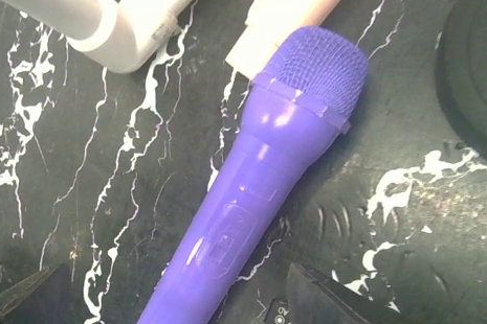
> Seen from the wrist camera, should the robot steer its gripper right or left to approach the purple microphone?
right
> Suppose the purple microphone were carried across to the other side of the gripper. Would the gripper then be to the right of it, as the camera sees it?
yes
